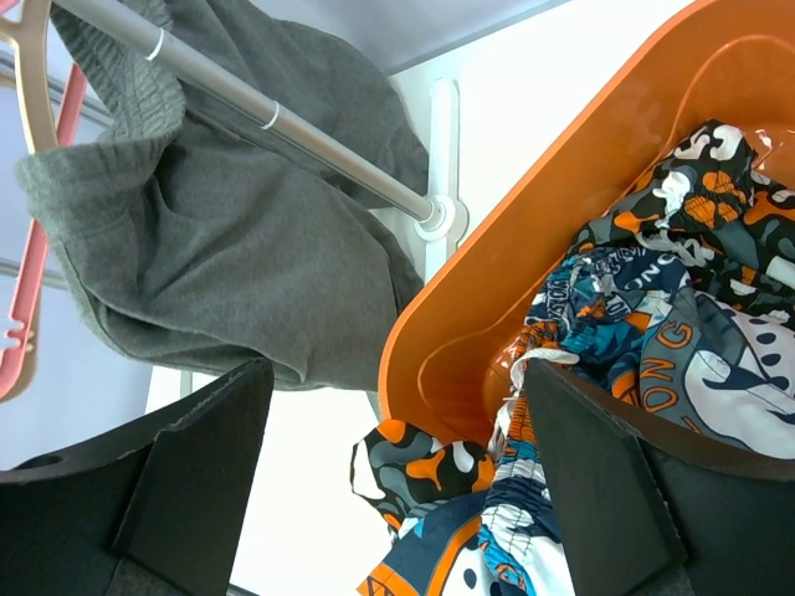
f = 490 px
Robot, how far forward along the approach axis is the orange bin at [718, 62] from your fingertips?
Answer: Approx. 25.8 cm.
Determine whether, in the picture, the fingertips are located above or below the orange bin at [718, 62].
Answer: In the picture, the fingertips are below the orange bin at [718, 62].
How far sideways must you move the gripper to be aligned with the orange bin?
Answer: Around 22.0 cm to the right.
